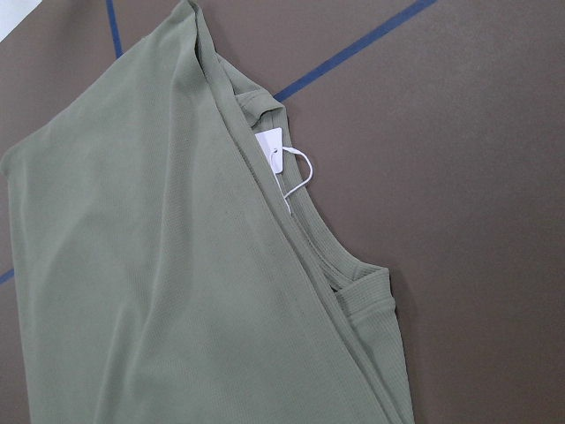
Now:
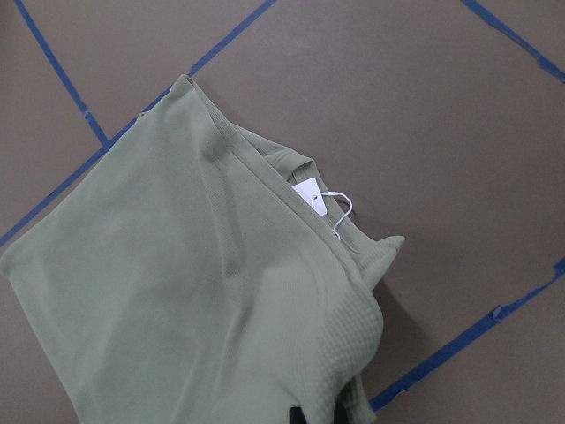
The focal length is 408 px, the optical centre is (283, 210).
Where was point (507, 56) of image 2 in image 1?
out of view
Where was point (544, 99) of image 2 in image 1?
out of view
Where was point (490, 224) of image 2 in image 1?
out of view
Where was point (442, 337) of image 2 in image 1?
out of view
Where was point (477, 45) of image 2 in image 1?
out of view
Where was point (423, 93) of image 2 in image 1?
out of view
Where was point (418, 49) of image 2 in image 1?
out of view
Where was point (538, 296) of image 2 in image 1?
out of view
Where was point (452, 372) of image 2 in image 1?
out of view
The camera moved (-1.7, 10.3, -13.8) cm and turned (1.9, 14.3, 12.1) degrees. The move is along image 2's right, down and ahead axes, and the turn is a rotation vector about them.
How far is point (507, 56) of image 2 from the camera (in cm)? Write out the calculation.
Same point in image 1: out of view, so can't triangulate
Depth by eye ≈ 37.8 cm
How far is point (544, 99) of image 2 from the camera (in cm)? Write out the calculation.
Same point in image 1: out of view, so can't triangulate
Depth by eye ≈ 36.1 cm
